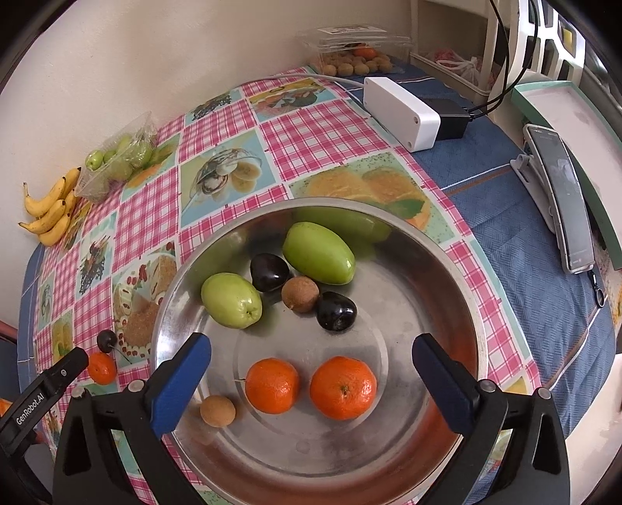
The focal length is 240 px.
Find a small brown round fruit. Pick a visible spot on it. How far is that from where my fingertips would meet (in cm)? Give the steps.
Where the fingertips would meet: pixel (311, 332), depth ≈ 12.9 cm
Small brown round fruit: pixel (299, 293), depth ≈ 15.4 cm
Ahead = object depth - fingertip depth = 15.4 - 12.9 = 2.5 cm
Right of the fingertips ≈ -0.8 cm
Down from the fingertips ≈ -1.9 cm
Total distance = √(ahead² + right² + down²) = √(2.5² + (-0.8)² + (-1.9)²) = 3.2 cm
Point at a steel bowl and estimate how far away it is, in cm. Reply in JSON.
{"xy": [299, 456], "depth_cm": 13.0}
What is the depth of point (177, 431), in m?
0.121
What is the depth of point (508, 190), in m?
0.179
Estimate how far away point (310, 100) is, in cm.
27.3
